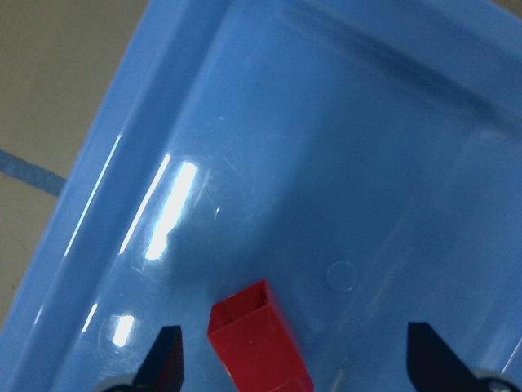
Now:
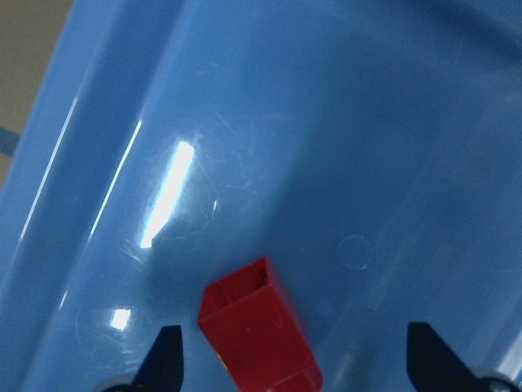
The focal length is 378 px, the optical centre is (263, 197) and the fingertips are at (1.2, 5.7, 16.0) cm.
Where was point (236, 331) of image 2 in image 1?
[240, 344]
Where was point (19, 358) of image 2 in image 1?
[47, 368]
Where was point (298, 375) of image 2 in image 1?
[292, 383]
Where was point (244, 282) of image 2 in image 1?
[246, 302]
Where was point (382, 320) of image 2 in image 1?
[369, 336]
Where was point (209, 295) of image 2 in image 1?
[216, 312]
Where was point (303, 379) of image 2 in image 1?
[296, 386]
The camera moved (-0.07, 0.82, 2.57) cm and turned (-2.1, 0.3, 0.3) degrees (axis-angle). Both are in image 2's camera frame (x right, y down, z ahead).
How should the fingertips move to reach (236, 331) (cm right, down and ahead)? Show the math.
Same point in image 1: (240, 344)
Lens distortion: small
With the camera's turn undone = (240, 344) rotated by (2.1, -0.3, -0.3) degrees = (239, 328)
Shift in x = 239 - 236 = 3 px, too small to triangulate
Depth by eye ≈ 13.8 cm
Right of the camera = (x - centre x) · depth / focal length = (236 - 263) · 13.8 / 378 = -1.0 cm
Down from the camera = (y - centre y) · depth / focal length = (331 - 197) · 13.8 / 378 = 4.9 cm
Offset = (right, down, depth) - fingertips = (-1.0, 4.9, 13.8) - (1.2, 5.7, 16.0) = (-2.2, -0.8, -2.2) cm
Would the fingertips close on that exact spot? maybe
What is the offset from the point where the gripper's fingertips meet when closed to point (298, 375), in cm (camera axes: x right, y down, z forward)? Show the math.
Same point in image 1: (292, 383)
Lens distortion: small
With the camera's turn undone = (292, 383) rotated by (2.1, -0.3, -0.3) degrees = (290, 366)
Shift in y = 366 - 375 = -9 px, too small to triangulate
Depth by eye ≈ 14.4 cm
Right of the camera = (x - centre x) · depth / focal length = (298 - 263) · 14.4 / 378 = 1.3 cm
Down from the camera = (y - centre y) · depth / focal length = (375 - 197) · 14.4 / 378 = 6.8 cm
Offset = (right, down, depth) - fingertips = (1.3, 6.8, 14.4) - (1.2, 5.7, 16.0) = (0.1, 1.1, -1.6) cm
Would the fingertips close on that exact spot? yes
